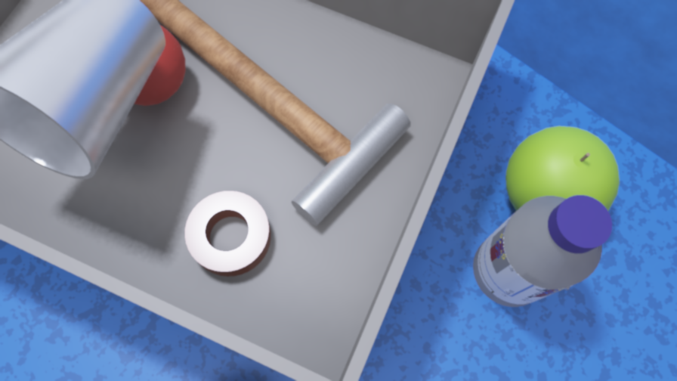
Prompt: How far from the camera would you say the spot at pixel <60, 86> is?
Response: roughly 11.9 in

Prompt: how about the bottle near <542, 249>, is it farther than 6 in from the camera
Response: yes

Prompt: Tell me the distance from the viewpoint to the hammer near <291, 113>.
Response: roughly 17.1 in

Prompt: Which is farther out, the spot at pixel <14, 110> or the spot at pixel <558, 209>?
Response: the spot at pixel <14, 110>

Prompt: Between the spot at pixel <356, 267> and the spot at pixel <576, 218>, which is further from where the shot was taken?
Response: the spot at pixel <356, 267>

Prompt: camera to the spot at pixel <144, 132> distance pls
Response: roughly 17.8 in

Prompt: How far off is the spot at pixel <118, 140> from whoever took this picture?
Response: roughly 17.7 in

